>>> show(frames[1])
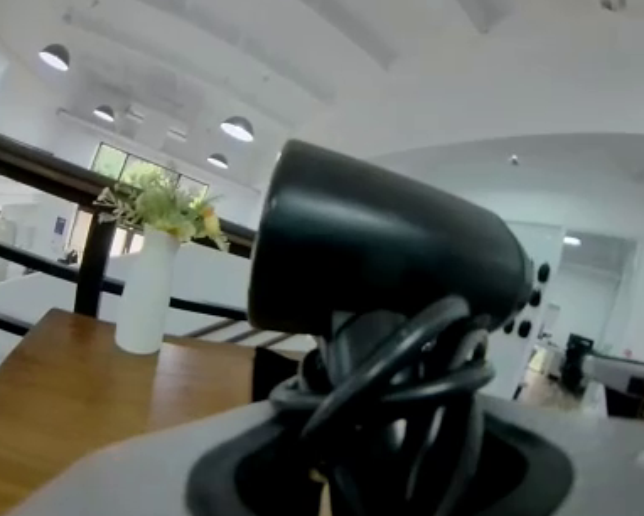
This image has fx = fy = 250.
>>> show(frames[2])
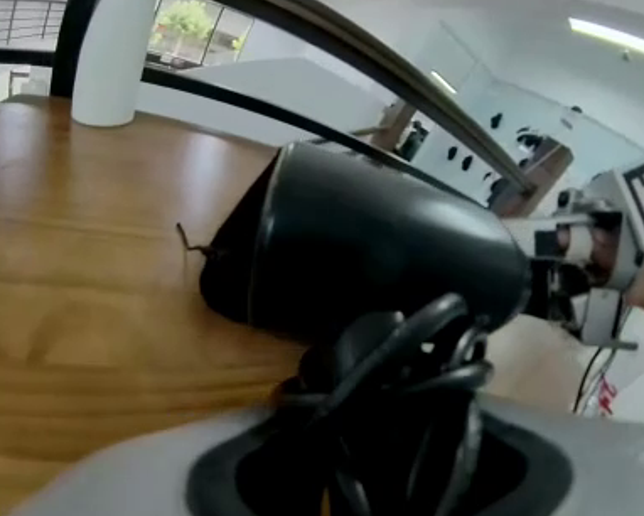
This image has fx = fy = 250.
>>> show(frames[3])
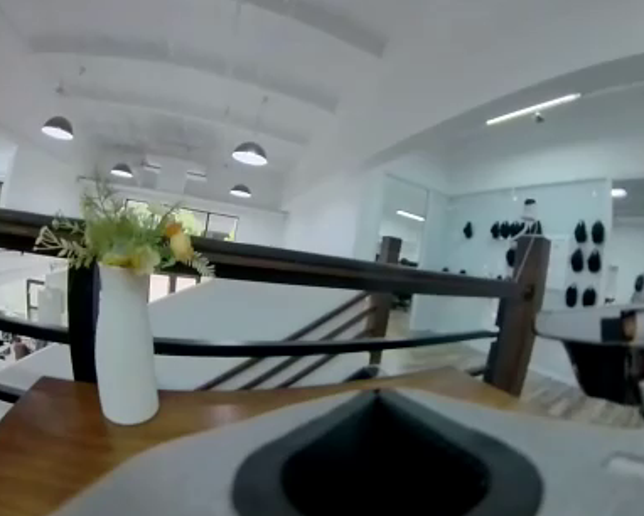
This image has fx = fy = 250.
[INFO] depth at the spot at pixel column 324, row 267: 1.9ft.
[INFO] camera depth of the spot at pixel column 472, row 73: 4.4ft.
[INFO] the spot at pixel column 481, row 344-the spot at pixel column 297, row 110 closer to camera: The spot at pixel column 481, row 344.
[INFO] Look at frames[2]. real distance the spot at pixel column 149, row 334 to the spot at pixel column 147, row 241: 0.3ft.
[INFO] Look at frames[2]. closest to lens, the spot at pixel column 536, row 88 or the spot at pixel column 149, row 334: The spot at pixel column 149, row 334.
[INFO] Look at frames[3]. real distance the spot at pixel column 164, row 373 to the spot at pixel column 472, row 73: 9.9ft.
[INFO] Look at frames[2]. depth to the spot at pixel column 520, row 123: 8.0ft.
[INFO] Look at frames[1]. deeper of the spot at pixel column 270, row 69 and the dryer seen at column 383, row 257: The spot at pixel column 270, row 69.
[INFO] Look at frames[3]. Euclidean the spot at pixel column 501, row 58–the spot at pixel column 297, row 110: 10.4ft.
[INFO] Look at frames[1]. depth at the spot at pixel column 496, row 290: 0.3ft.
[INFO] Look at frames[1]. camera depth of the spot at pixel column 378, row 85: 9.2ft.
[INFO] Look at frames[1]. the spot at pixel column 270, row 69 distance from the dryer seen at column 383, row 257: 13.9ft.
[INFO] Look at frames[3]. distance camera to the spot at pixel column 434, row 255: 12.2ft.
